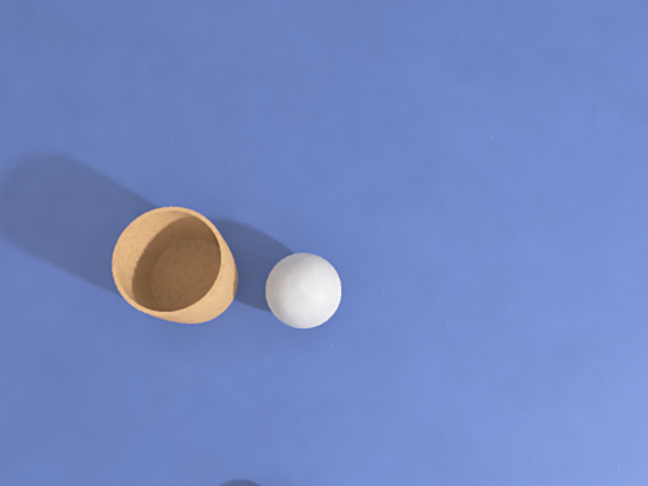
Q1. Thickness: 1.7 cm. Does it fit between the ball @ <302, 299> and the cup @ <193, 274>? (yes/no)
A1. yes

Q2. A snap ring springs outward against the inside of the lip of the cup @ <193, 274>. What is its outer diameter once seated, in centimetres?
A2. approximately 8.5 cm

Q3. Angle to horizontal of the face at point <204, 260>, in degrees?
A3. approximately 0 degrees

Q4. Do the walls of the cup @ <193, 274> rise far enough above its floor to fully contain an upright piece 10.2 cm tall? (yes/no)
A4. no

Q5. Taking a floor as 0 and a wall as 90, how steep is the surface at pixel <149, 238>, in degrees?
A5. approximately 87 degrees

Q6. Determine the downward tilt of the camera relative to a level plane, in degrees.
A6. approximately 74 degrees

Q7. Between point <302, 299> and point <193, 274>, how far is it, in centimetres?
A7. approximately 12.6 cm

